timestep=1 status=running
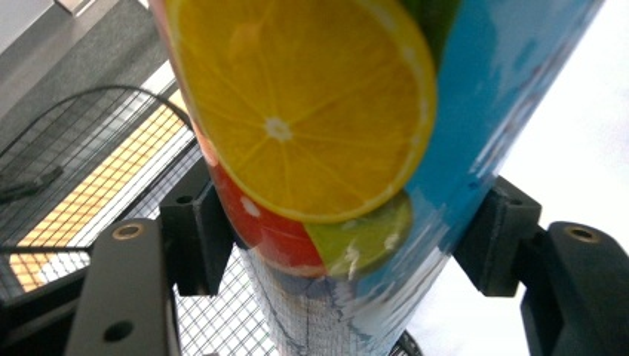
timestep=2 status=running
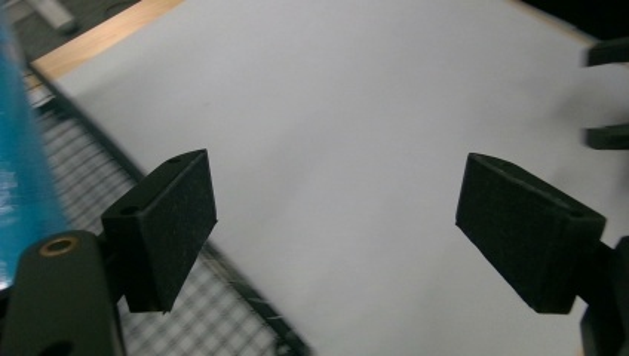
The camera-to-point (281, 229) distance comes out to 10.5 inches.
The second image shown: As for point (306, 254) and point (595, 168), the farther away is point (595, 168).
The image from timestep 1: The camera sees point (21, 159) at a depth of 44.1 inches.
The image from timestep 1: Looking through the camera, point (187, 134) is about 14.9 inches away.
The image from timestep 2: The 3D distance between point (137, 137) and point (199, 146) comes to 2.3 inches.
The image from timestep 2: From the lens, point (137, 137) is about 11.6 inches away.
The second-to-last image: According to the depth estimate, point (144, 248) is 2.6 inches from the camera.
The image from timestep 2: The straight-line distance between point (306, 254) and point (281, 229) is 1.2 inches.
